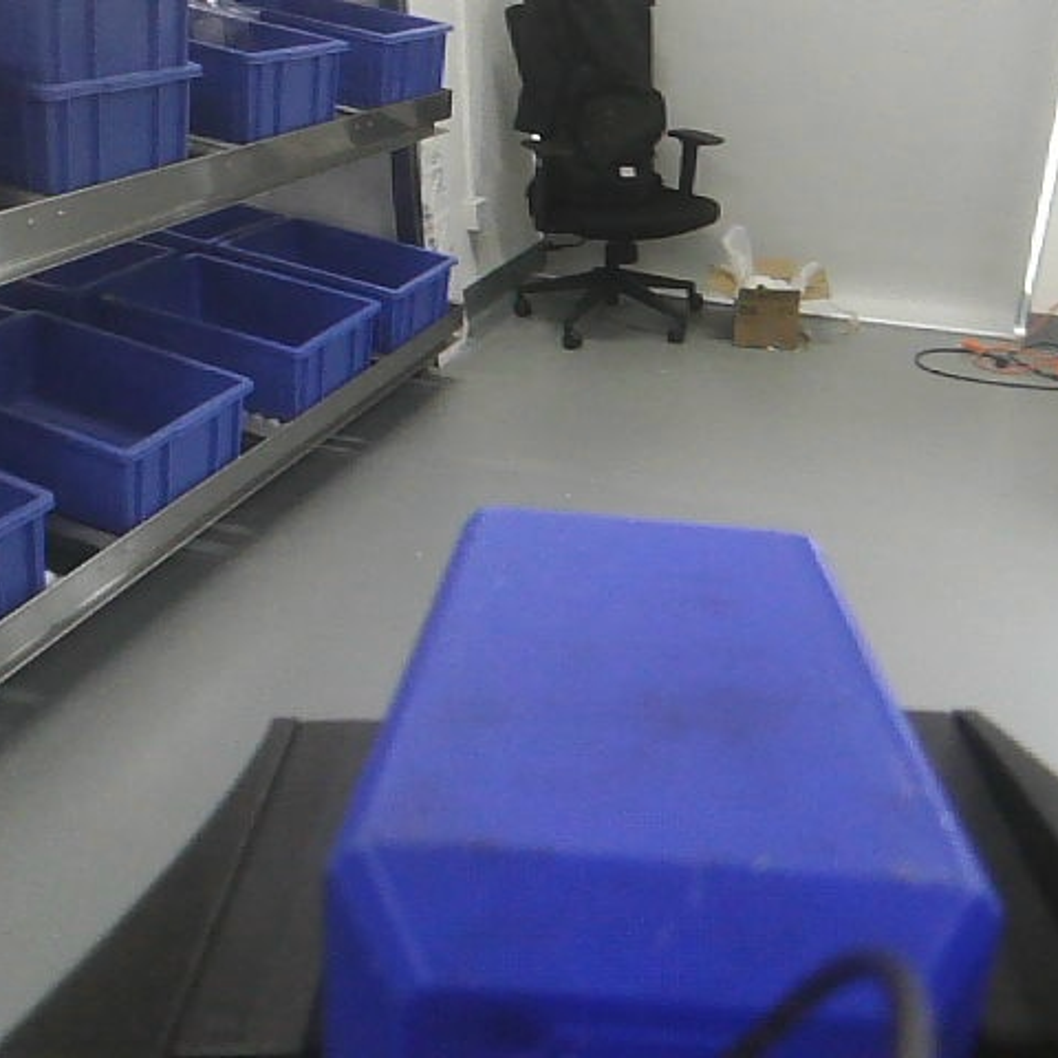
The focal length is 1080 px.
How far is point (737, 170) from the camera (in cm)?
343.5
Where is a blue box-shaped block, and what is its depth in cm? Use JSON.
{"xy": [649, 792], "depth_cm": 7.7}
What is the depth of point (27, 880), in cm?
137.8
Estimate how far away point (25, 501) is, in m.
1.520
